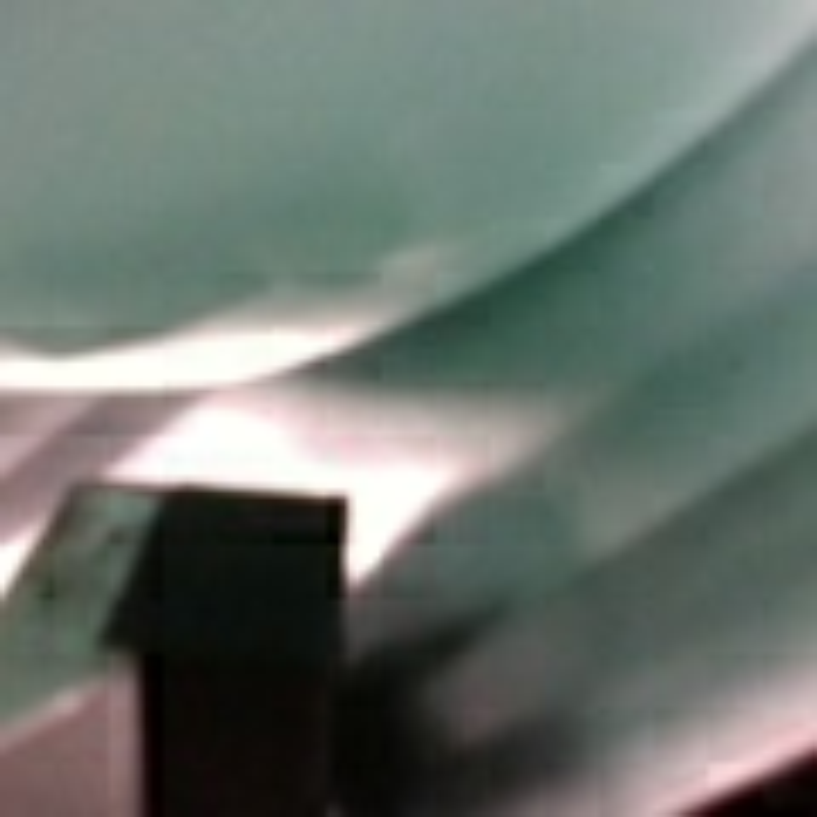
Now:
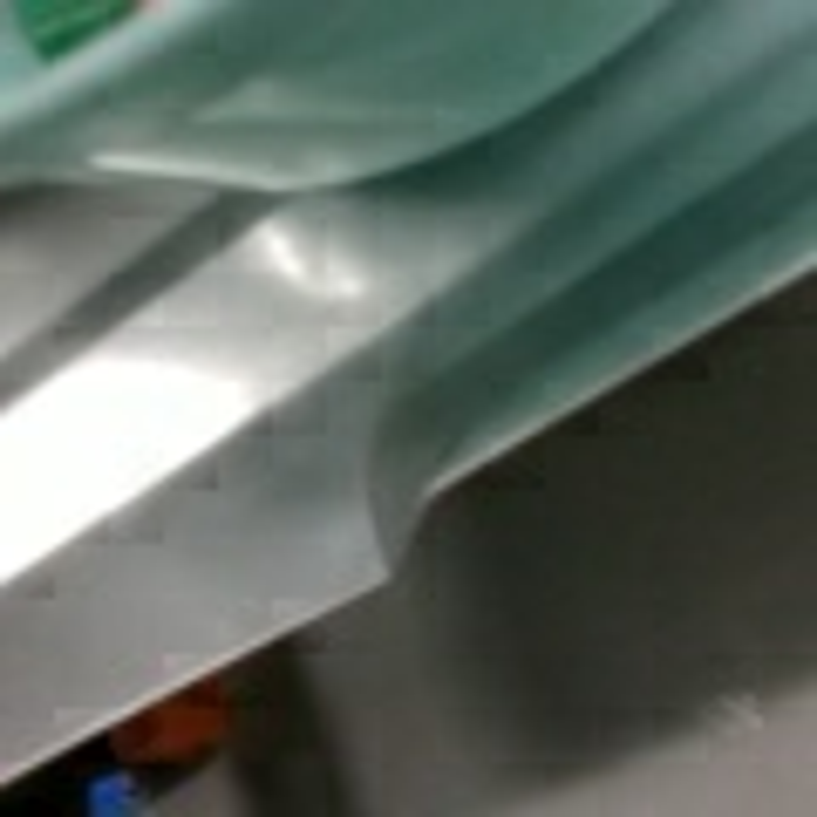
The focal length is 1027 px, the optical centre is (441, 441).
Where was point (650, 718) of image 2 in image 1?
out of view
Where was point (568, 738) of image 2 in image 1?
out of view
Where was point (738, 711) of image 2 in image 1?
out of view
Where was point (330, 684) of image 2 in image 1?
out of view
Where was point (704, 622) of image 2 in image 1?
out of view
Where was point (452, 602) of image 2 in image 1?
out of view
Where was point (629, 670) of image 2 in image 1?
out of view
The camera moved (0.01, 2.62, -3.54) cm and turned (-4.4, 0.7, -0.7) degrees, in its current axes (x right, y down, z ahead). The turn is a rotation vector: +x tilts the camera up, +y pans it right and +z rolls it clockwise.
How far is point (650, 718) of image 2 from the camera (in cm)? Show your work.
Same point in image 1: out of view, so can't triangulate
Estimated depth ≈ 15.4 cm
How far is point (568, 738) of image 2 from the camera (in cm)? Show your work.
Same point in image 1: out of view, so can't triangulate
Estimated depth ≈ 16.1 cm
